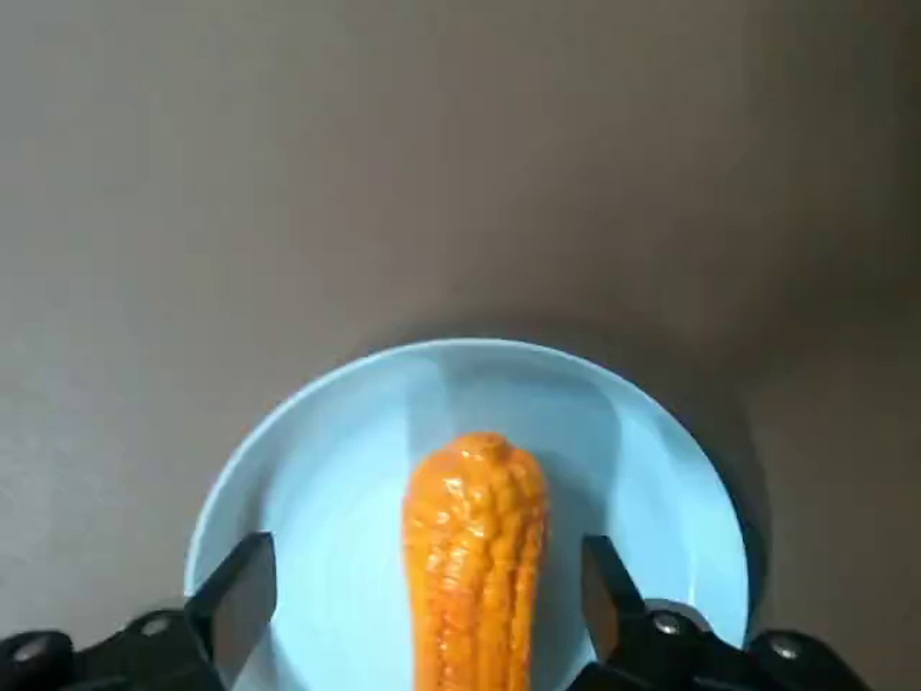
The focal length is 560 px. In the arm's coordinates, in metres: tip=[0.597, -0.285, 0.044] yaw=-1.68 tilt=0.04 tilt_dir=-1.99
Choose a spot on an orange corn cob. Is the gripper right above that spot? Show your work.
Orange corn cob: at (475, 534)
Spot straight below the gripper: (431, 540)
Offset right in the image ≈ 0.012 m
Offset up in the image ≈ 0.002 m
Image right, in the arm's axes = (cos(yaw), sin(yaw)) = (cos(-1.68), sin(-1.68)) = (-0.109, -0.994)
Image up, in the arm's axes = (-sin(yaw), cos(yaw)) = (0.994, -0.109)
Move = offset right × image right + offset up × image up = 0.012 × (-0.109, -0.994) + 0.002 × (0.994, -0.109) = (0.001, -0.012) m
New position = tip + move = (0.597, -0.285) + (0.001, -0.012) = (0.598, -0.297) m
Length of the move = √(0.001² + (-0.012)²) = 0.012 m
Lined up (within 0.02 m)? 0.012 < 0.02, so yes
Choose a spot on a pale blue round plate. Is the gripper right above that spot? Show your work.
Pale blue round plate: at (324, 477)
Spot straight below the gripper: (431, 540)
Offset right in the image ≈ -0.038 m
Offset up in the image ≈ 0.006 m
Image right, in the arm's axes = (cos(yaw), sin(yaw)) = (cos(-1.68), sin(-1.68)) = (-0.109, -0.994)
Image up, in the arm's axes = (-sin(yaw), cos(yaw)) = (0.994, -0.109)
Move = offset right × image right + offset up × image up = -0.038 × (-0.109, -0.994) + 0.006 × (0.994, -0.109) = (0.010, 0.037) m
New position = tip + move = (0.597, -0.285) + (0.010, 0.037) = (0.607, -0.248) m
Length of the move = √(0.010² + 0.037²) = 0.038 m
Lined up (within 0.02 m)? 0.038 ≥ 0.02, so no
